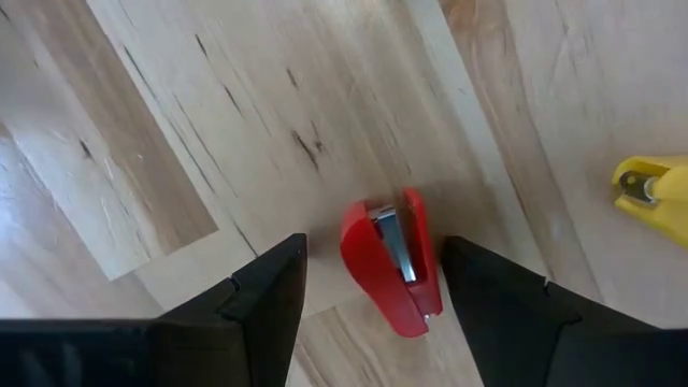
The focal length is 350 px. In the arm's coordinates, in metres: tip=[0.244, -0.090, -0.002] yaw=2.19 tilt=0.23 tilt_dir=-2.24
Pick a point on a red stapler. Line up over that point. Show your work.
Red stapler: at (392, 261)
Spot straight below the gripper: (378, 257)
Error right in the picture ≈ 0.004 m
Error up in the picture ≈ 0.003 m
Picture right, in the arm's axes = (cos(yaw), sin(yaw)) = (cos(2.19), sin(2.19)) = (-0.580, 0.814)
Picture up, in the arm's axes = (-sin(yaw), cos(yaw)) = (-0.814, -0.580)
Move = error right * picture right + error up * picture up = 0.004 * (-0.580, 0.814) + 0.003 * (-0.814, -0.580) = (-0.005, 0.002) m
New position = tip + move = (0.244, -0.090) + (-0.005, 0.002) = (0.239, -0.088) m
Length of the move = sqrt((-0.005)^2 + 0.002^2) = 0.005 m
Lined up already (within 0.02 m)? 0.005 < 0.02, so yes
